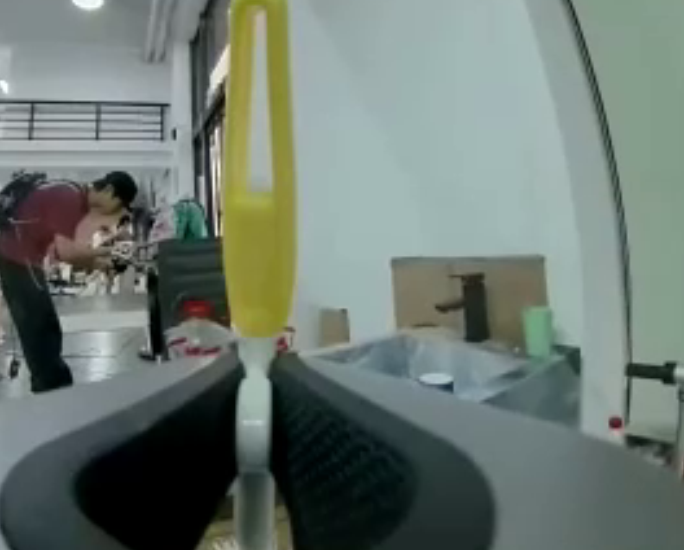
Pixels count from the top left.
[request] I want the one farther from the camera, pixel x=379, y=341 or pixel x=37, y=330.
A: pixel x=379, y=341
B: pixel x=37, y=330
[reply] B
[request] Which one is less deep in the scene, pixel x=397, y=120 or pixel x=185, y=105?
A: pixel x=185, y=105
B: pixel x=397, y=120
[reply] B
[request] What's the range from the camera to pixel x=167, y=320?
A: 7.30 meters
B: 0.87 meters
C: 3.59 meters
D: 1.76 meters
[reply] D
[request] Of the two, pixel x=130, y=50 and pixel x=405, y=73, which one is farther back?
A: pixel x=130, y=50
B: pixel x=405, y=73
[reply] A
